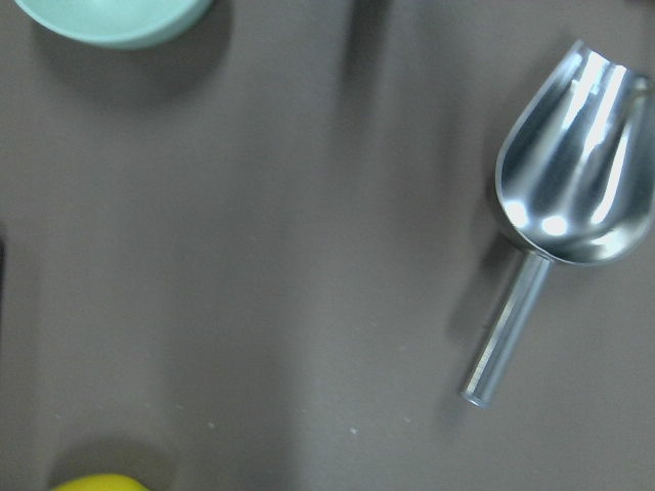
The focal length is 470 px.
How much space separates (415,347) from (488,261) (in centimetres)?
7.6

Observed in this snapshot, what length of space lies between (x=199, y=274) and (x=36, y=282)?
0.368 ft

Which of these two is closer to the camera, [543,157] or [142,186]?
[543,157]

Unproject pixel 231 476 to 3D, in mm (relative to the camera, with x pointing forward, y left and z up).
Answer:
(323, 66, -159)

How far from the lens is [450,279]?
317mm

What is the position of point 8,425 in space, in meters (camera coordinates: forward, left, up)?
(0.325, 0.221, -0.125)

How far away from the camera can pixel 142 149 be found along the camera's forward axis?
319 millimetres

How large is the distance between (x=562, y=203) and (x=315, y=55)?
0.606 ft

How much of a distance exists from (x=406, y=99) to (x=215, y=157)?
0.13 meters

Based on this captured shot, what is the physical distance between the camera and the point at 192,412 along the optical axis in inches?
12.69

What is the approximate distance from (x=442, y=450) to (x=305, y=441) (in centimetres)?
9.3

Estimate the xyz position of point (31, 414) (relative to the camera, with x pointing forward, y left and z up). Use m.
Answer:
(0.324, 0.205, -0.118)

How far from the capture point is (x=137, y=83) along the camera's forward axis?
12.53 inches

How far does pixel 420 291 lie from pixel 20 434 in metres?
0.29

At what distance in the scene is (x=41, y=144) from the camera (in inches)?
12.62

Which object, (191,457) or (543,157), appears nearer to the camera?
(543,157)

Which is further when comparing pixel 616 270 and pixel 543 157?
pixel 616 270

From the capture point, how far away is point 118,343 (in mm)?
322

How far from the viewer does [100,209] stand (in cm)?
32.1

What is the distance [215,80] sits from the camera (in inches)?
12.48

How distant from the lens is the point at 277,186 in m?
0.32
